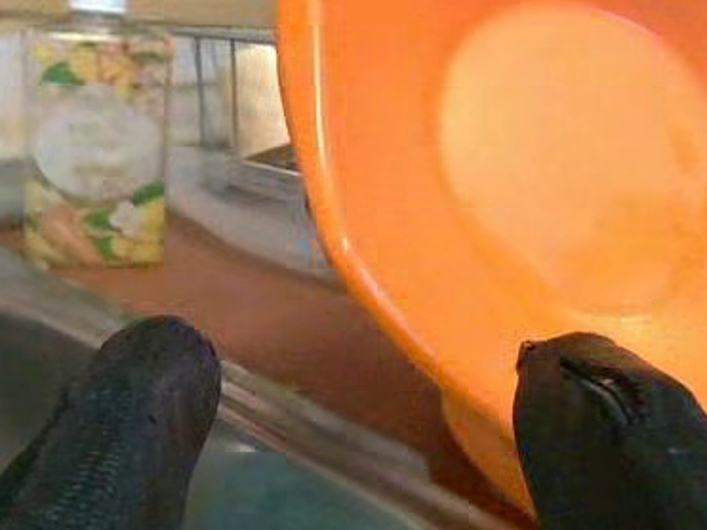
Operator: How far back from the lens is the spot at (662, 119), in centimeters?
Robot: approximately 21.7 centimeters
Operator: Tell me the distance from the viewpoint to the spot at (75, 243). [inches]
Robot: approximately 15.5 inches
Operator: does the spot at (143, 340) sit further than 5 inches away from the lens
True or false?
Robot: false
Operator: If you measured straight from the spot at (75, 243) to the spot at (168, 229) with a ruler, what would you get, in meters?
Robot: approximately 0.090 meters
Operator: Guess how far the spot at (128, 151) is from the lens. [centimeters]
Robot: approximately 39.1 centimeters
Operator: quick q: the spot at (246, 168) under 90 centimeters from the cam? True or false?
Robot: true
